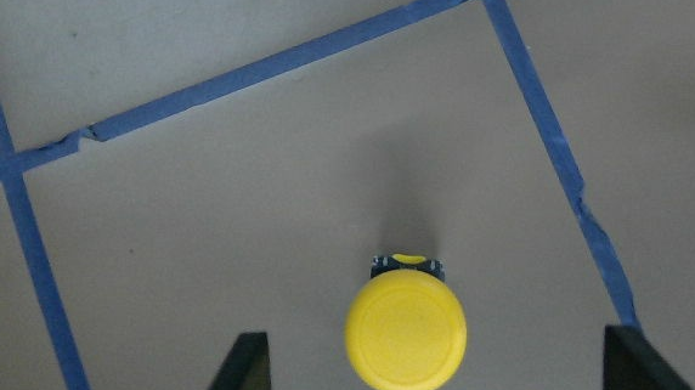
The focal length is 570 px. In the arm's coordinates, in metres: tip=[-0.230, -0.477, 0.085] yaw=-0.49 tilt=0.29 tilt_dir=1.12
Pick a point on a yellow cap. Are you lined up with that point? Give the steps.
Yellow cap: at (406, 328)
Spot straight below the gripper: (429, 333)
Gap right in the image ≈ -0.007 m
Gap up in the image ≈ 0.001 m
Image right, in the arm's axes = (cos(yaw), sin(yaw)) = (cos(-0.49), sin(-0.49)) = (0.882, -0.471)
Image up, in the arm's axes = (-sin(yaw), cos(yaw)) = (0.471, 0.882)
Move = gap right × image right + gap up × image up = -0.007 × (0.882, -0.471) + 0.001 × (0.471, 0.882) = (-0.006, 0.004) m
Target = tip + move = (-0.230, -0.477) + (-0.006, 0.004) = (-0.236, -0.473) m
Length of the move = √((-0.006)² + 0.004²) = 0.007 m
Lined up (within 0.02 m)? 0.007 < 0.02, so yes
